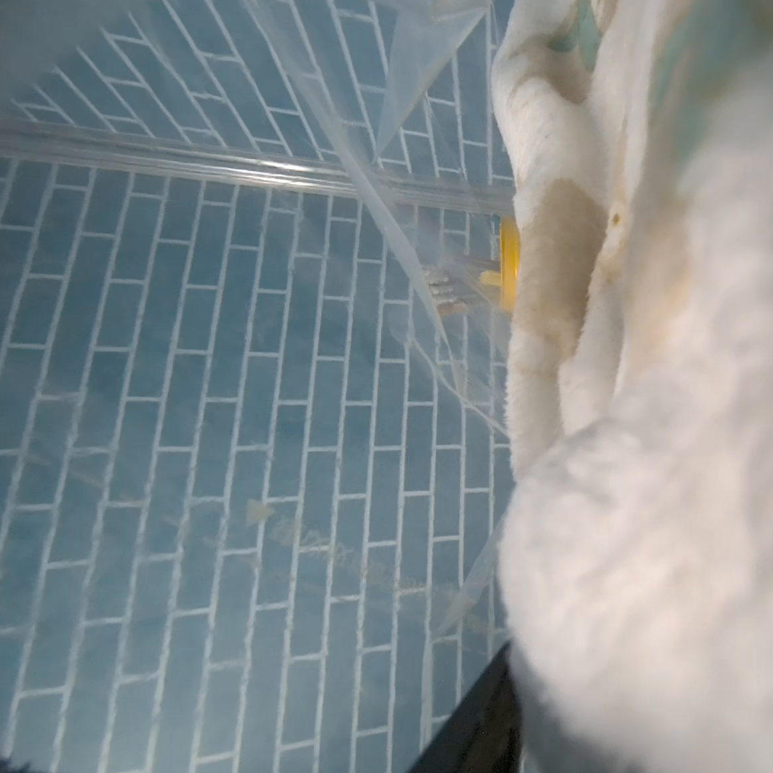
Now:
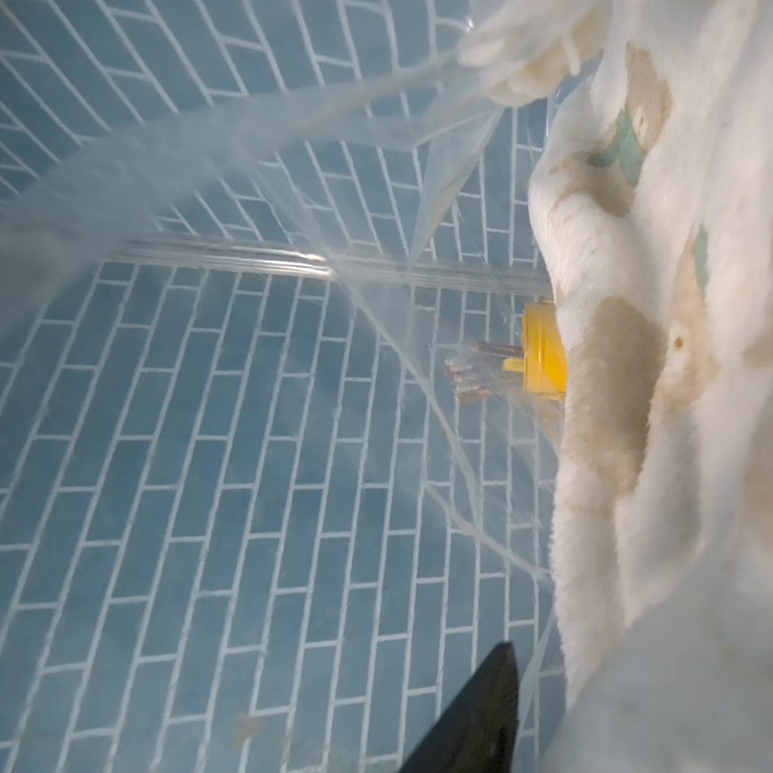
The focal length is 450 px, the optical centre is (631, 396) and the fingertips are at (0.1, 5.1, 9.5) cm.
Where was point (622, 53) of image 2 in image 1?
out of view
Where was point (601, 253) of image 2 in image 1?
[554, 137]
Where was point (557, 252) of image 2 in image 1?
[516, 140]
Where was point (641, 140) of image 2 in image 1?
[599, 21]
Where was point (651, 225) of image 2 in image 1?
[604, 111]
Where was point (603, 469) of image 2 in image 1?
[549, 337]
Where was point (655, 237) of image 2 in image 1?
[607, 124]
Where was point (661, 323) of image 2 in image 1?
[607, 206]
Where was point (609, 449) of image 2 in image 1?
[554, 318]
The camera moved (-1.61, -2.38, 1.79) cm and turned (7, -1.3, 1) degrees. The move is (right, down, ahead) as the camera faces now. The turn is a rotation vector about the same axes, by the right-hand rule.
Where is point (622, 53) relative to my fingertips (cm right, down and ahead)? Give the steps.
Same point in image 1: out of view, so can't triangulate
Estimated depth ≈ 17.8 cm
Right of the camera ≈ -0.3 cm
Down from the camera ≈ -12.7 cm
From the fingertips = (right, down, depth) - fingertips = (-0.3, -12.7, 17.8) - (0.1, 5.1, 9.5) = (-0.4, -17.8, 8.3) cm
Between the fingers? no
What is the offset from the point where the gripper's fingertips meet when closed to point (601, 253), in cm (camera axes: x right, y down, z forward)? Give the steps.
Same point in image 1: (554, 137)
Lens distortion: small, but non-square pixels can throw off triangulation
Estimated depth ≈ 17.4 cm
Right of the camera ≈ -1.1 cm
Down from the camera ≈ -5.2 cm
From the fingertips = (right, down, depth) - fingertips = (-1.1, -5.2, 17.4) - (0.1, 5.1, 9.5) = (-1.2, -10.3, 7.9) cm
Between the fingers? no
